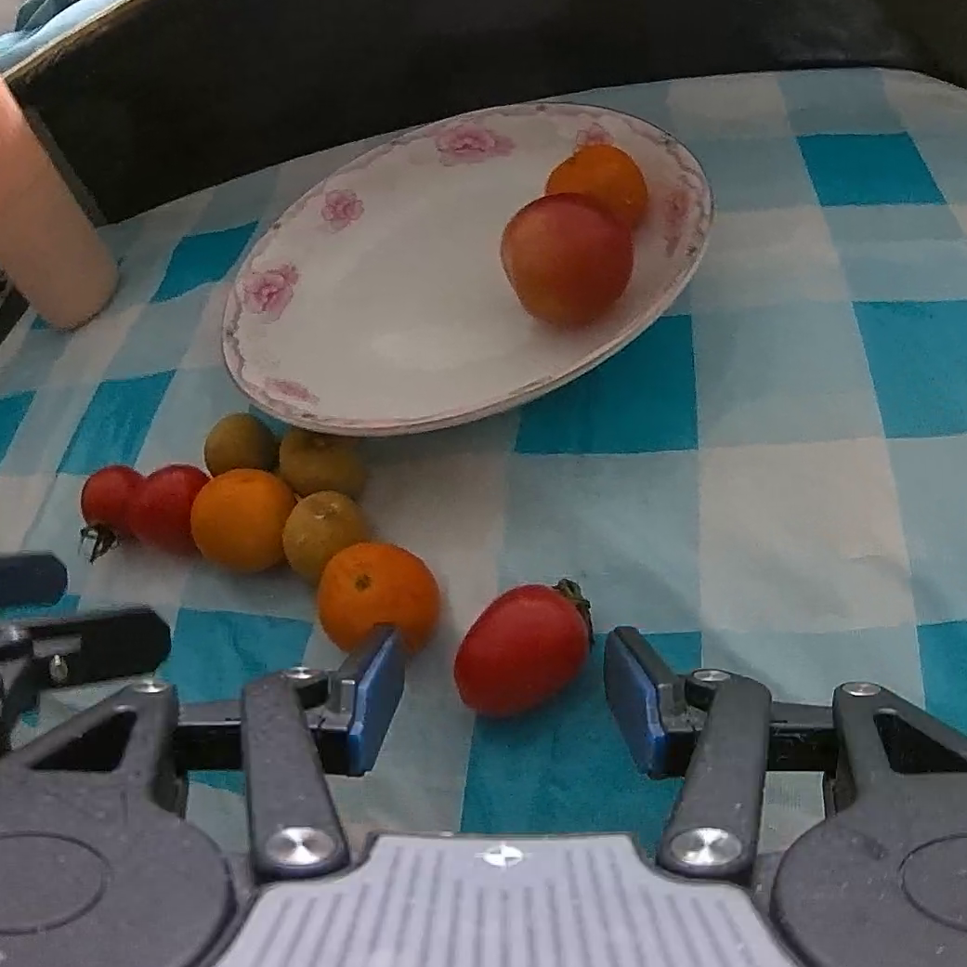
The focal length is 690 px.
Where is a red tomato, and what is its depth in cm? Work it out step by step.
Location: (522, 649)
Edge pixels: (491, 603), (557, 695)
Apparent size = √((557 - 491)² + (695 - 603)²) = 113 px
Physical size ≈ 2.7 cm
Distance = focal length × physical size / apparent size = 690 × 2.7 / 113 = 16.5 cm
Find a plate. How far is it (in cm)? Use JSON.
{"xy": [406, 357], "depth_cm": 24.1}
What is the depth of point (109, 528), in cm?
22.5
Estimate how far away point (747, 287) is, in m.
0.223
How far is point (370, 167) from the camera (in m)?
0.287
